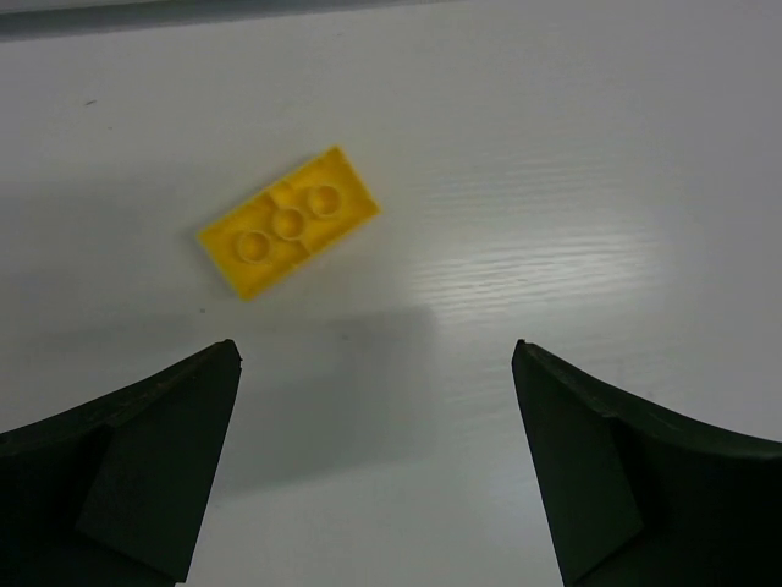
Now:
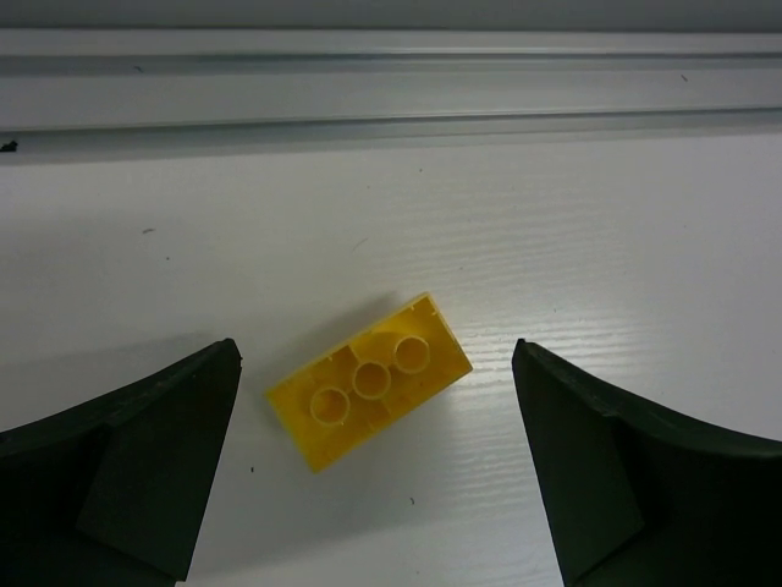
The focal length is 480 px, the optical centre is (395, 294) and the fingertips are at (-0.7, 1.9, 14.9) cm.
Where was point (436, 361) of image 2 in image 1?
[349, 206]
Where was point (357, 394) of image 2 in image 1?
[278, 236]
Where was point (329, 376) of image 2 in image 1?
[253, 221]
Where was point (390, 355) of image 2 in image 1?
[306, 201]
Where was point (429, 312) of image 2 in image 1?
[340, 161]
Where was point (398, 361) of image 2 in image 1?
[314, 206]
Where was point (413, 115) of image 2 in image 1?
out of view
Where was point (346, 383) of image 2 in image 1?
[268, 227]
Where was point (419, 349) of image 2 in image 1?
[332, 195]
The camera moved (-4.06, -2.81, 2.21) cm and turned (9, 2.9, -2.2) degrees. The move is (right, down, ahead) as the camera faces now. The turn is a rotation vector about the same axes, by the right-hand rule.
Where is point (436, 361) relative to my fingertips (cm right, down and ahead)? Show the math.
In image 1: (349, 206)
Lens distortion: small
Without the rotation = (349, 206) rotated by (-9, -2.9, 2.2) degrees = (327, 280)
Shift in x = 327 - 436 = -109 px
Pixels from centre = 327 - 395 = -68 px
Depth = (focal length * move right - pixels from centre * move ahead) / shift = (480 * (-4.06) - (-68) * 2.21) / (-109) = (-1948.8 - (-150.28)) / (-109) = -1798.52 / (-109) = 16.5 cm
Right of the camera = (x - centre x) * depth / focal length = (436 - 395) * 16.5 / 480 = 1.4 cm
Down from the camera = (y - centre y) * depth / focal length = (361 - 294) * 16.5 / 480 = 2.3 cm
From the fingertips = (right, down, depth) - fingertips = (1.4, 2.3, 16.5) - (-0.7, 1.9, 14.9) = (2.1, 0.4, 1.6) cm
Would closing now pinch that exact spot? maybe
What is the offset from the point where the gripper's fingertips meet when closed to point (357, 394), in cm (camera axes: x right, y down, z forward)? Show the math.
In image 1: (278, 236)
Lens distortion: small
Without the rotation = (278, 236) rotated by (-9, -2.9, 2.2) degrees = (254, 306)
Shift in x = 254 - 357 = -103 px
Pixels from centre = 254 - 395 = -141 px
Depth = (focal length * move right - pixels from centre * move ahead) / shift = (480 * (-4.06) - (-141) * 2.21) / (-103) = (-1948.8 - (-311.61)) / (-103) = -1637.19 / (-103) = 15.9 cm
Right of the camera = (x - centre x) * depth / focal length = (357 - 395) * 15.9 / 480 = -1.3 cm
Down from the camera = (y - centre y) * depth / focal length = (394 - 294) * 15.9 / 480 = 3.3 cm
From the fingertips = (right, down, depth) - fingertips = (-1.3, 3.3, 15.9) - (-0.7, 1.9, 14.9) = (-0.6, 1.4, 1.0) cm
Would closing now pinch that exact spot? maybe
